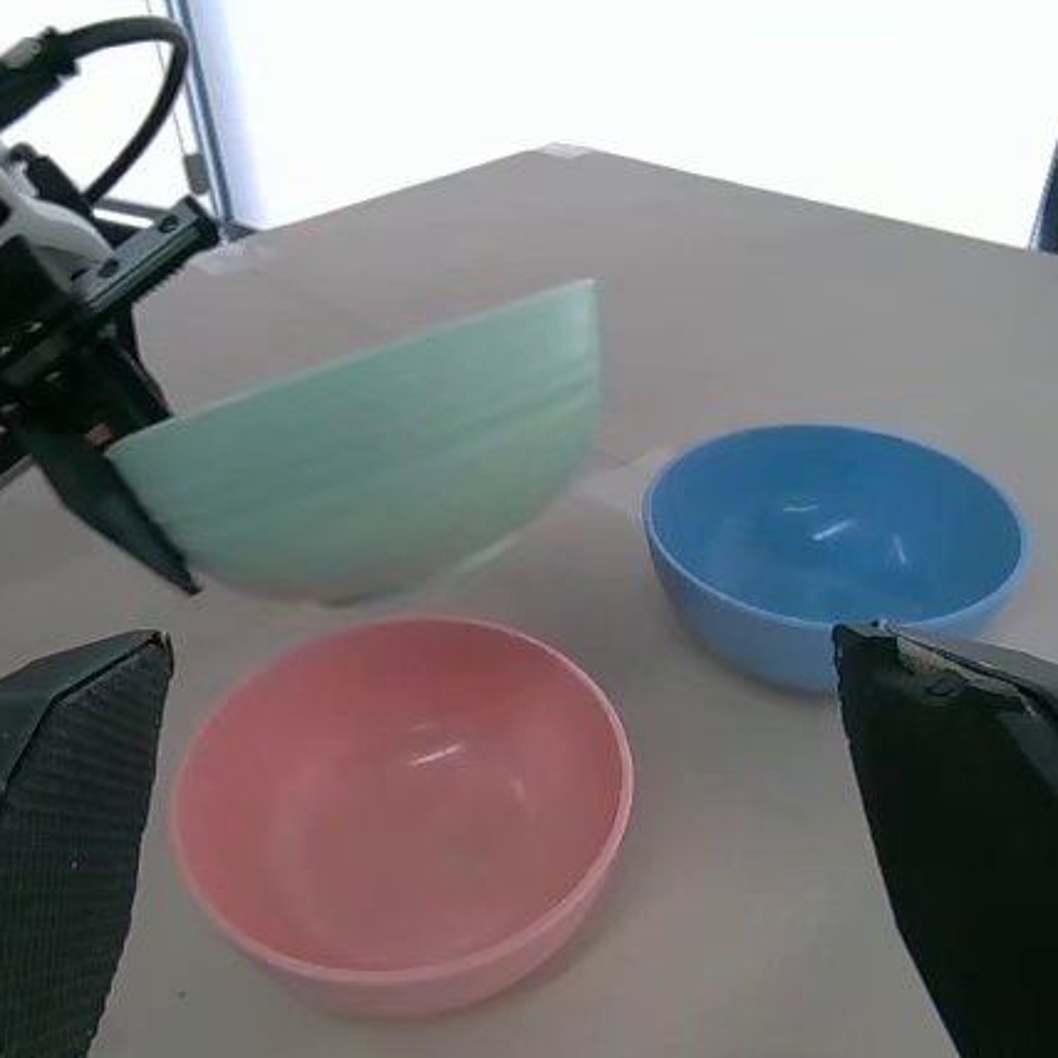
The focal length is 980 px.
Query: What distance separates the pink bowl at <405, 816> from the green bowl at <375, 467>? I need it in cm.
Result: They're about 13.3cm apart.
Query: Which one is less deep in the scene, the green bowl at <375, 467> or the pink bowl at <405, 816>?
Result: Closer: the green bowl
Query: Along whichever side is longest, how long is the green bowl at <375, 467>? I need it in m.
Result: Roughly 0.115m.
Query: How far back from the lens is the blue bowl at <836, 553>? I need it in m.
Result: Approximately 0.397m.
